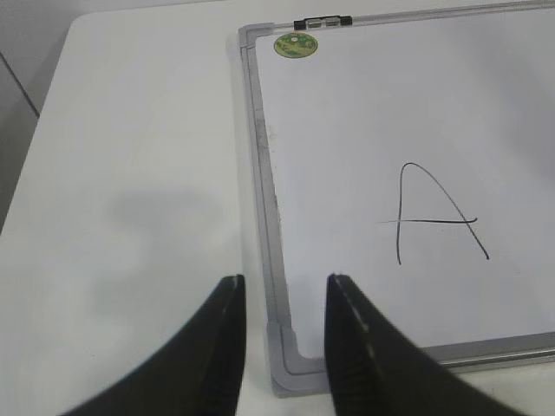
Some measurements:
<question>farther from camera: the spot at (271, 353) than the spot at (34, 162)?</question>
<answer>No.</answer>
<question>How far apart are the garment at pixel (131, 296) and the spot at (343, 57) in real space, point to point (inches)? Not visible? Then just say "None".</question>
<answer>None</answer>
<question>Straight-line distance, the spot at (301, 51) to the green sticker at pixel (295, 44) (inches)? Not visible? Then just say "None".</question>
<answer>0.7</answer>
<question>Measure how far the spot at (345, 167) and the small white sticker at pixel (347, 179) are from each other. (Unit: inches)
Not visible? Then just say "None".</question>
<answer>None</answer>
